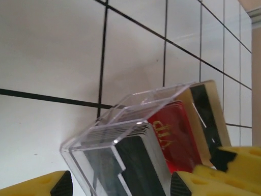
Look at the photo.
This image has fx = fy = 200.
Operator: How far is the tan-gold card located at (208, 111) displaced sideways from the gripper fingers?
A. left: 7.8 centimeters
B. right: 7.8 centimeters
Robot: B
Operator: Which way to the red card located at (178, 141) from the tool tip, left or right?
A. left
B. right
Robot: B
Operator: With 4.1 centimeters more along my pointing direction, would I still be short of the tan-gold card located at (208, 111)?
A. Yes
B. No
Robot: A
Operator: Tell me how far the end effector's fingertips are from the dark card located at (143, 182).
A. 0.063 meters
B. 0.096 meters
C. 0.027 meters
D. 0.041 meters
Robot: A
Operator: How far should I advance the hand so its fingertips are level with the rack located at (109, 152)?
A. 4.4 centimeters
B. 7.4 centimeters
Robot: A
